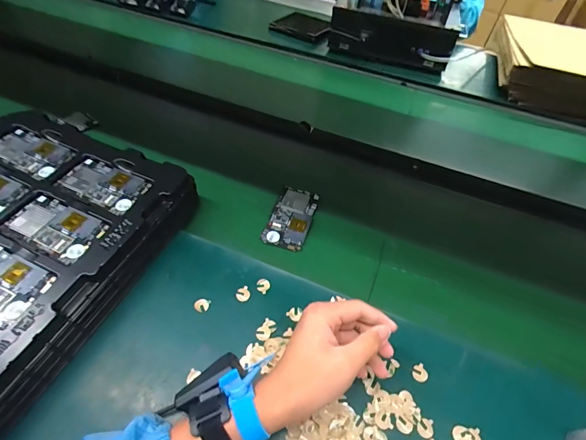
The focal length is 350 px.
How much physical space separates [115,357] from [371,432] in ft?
0.937

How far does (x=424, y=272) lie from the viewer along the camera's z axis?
52.1 cm

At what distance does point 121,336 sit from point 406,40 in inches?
33.57

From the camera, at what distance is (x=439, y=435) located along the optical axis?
36.7 cm

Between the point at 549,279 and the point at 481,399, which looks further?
the point at 549,279

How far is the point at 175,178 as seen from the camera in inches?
18.00

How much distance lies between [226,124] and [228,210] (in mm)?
282

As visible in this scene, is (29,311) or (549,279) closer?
(29,311)

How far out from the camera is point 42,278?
1.179 ft

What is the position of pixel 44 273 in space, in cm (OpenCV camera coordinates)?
(-26.1, 5.6, 36.3)

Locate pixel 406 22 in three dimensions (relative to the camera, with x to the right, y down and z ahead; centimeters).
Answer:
(26.4, -45.9, 80.3)

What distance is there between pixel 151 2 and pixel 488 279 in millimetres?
924

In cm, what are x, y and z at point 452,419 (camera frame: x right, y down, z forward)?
(17.4, 21.7, 37.7)

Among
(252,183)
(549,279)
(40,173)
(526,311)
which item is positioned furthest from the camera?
(252,183)

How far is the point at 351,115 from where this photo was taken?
3.519ft

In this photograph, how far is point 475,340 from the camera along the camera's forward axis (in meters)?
0.448

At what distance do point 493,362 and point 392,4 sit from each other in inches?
29.14

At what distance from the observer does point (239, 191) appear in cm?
113.7

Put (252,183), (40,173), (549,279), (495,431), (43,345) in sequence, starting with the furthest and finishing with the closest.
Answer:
(252,183), (549,279), (40,173), (495,431), (43,345)

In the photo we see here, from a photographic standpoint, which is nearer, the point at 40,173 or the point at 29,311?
the point at 29,311

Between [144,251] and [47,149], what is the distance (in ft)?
0.603

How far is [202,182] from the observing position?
1030 millimetres

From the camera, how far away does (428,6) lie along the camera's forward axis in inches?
33.51
